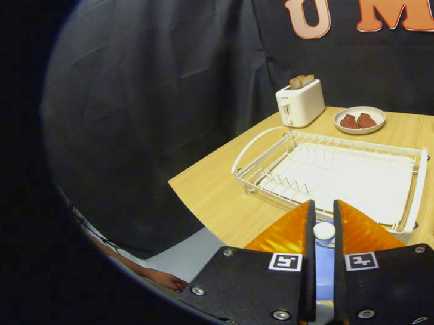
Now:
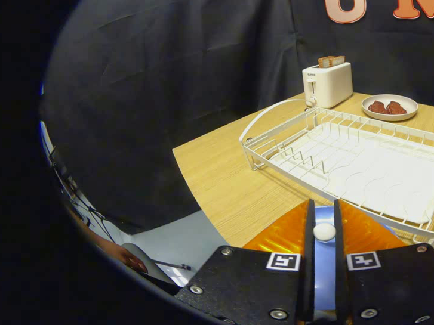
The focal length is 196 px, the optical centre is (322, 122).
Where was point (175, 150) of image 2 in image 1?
[171, 182]
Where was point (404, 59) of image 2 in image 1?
[370, 71]
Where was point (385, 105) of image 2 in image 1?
[355, 118]
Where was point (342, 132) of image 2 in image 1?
[318, 151]
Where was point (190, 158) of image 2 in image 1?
[187, 188]
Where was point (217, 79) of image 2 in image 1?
[195, 104]
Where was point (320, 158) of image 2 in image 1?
[303, 180]
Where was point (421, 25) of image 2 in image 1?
[384, 36]
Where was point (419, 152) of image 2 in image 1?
[389, 163]
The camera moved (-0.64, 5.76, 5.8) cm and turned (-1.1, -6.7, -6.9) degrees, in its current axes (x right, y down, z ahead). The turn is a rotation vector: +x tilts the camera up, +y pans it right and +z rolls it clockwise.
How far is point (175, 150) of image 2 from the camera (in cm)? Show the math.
Match in image 1: (171, 182)
Lens distortion: too large to triangulate
Estimated depth ≈ 51.1 cm
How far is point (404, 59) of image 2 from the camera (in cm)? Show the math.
Match in image 1: (370, 71)
Lens distortion: too large to triangulate
Estimated depth ≈ 72.8 cm
